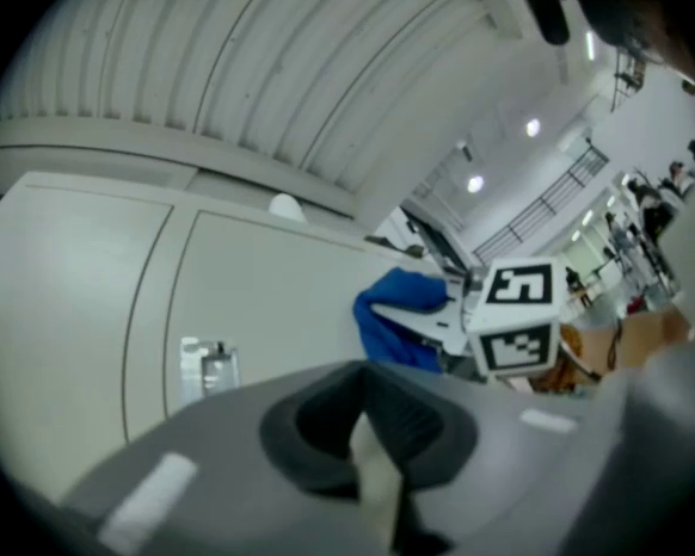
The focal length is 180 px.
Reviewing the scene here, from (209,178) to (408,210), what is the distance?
4165mm

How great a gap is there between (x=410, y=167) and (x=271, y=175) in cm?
92.3

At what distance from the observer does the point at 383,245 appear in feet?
1.359

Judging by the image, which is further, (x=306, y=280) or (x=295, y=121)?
(x=295, y=121)

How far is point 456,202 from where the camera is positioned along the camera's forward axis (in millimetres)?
4624

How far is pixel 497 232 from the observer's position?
446.0cm

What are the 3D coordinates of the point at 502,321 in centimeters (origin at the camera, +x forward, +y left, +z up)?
(9.6, -10.3, -3.0)

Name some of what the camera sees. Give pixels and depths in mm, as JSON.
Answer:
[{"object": "handle", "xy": [203, 366], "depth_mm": 108}, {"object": "cloth", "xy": [404, 288], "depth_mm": 187}]

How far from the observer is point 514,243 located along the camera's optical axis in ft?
13.586

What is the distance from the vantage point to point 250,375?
125mm

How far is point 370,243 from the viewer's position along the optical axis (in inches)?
14.09

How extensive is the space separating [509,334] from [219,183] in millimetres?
1251

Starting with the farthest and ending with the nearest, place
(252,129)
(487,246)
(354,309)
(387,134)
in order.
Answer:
(487,246)
(387,134)
(252,129)
(354,309)

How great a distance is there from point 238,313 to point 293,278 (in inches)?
2.86

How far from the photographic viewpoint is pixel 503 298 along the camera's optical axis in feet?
0.352

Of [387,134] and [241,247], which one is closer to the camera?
[241,247]

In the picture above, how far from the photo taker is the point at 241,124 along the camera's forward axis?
77.9 centimetres

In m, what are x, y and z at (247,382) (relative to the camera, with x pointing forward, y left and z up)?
(0.121, 0.078, -0.081)
